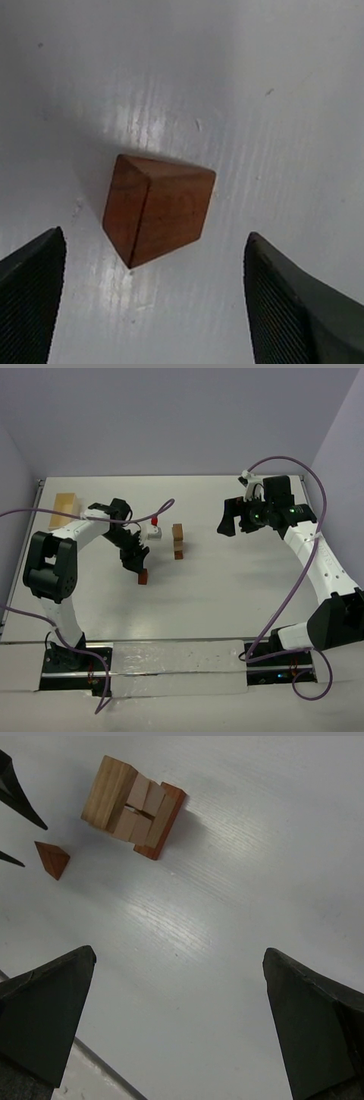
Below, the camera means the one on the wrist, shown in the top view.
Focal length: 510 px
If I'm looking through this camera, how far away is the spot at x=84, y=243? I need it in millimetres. 191 millimetres.
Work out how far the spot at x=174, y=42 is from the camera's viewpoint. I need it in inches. 7.2 inches.
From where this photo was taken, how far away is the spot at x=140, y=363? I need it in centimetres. 21.4 centimetres.
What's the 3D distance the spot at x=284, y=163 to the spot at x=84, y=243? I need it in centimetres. 8.9 centimetres.
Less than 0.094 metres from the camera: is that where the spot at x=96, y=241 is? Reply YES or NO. NO.
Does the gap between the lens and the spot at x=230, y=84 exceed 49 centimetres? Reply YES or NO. NO.
